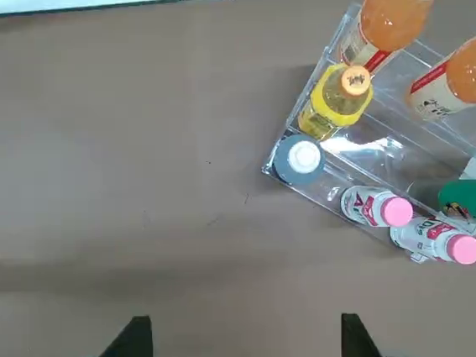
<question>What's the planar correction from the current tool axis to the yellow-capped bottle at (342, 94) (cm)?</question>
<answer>8.2cm right; 14.1cm up</answer>
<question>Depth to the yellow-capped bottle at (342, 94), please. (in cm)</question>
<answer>31.9cm</answer>
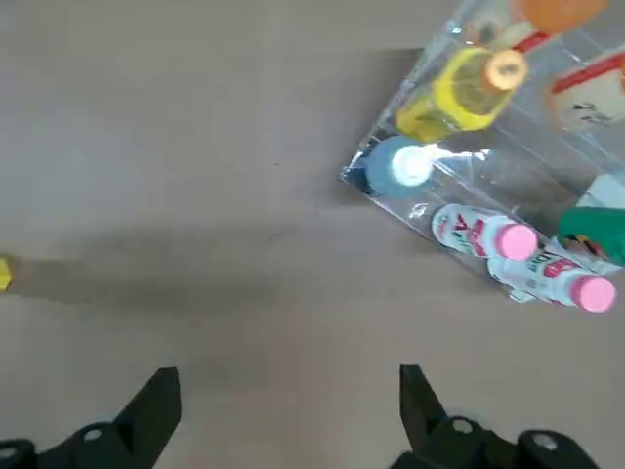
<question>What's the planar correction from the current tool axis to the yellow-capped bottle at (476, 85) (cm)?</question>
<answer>13.3cm right; 15.4cm up</answer>
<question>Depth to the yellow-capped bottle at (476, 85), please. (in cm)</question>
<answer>29.0cm</answer>
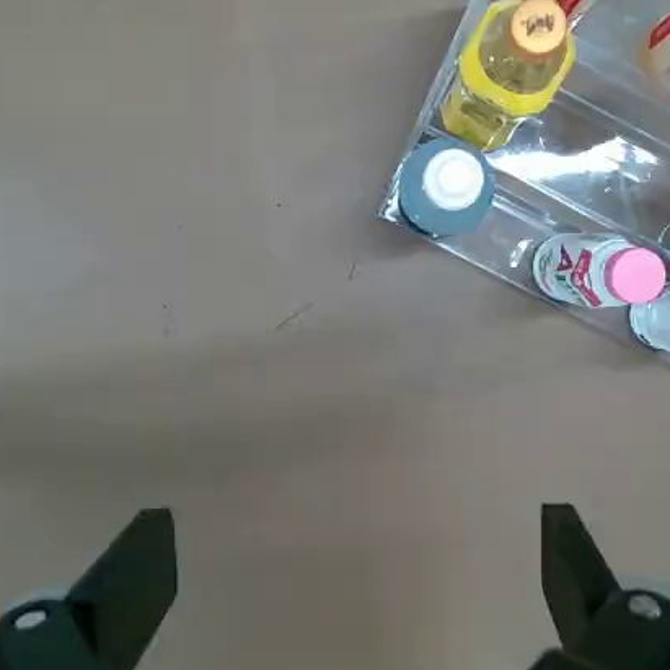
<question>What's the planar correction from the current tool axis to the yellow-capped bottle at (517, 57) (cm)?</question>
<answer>7.1cm right; 15.5cm up</answer>
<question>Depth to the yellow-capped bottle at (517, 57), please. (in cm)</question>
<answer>33.1cm</answer>
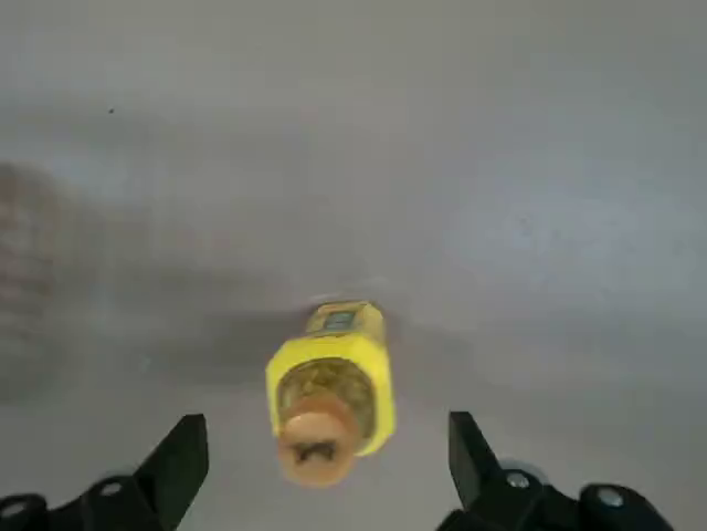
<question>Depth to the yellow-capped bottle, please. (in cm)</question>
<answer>19.7cm</answer>
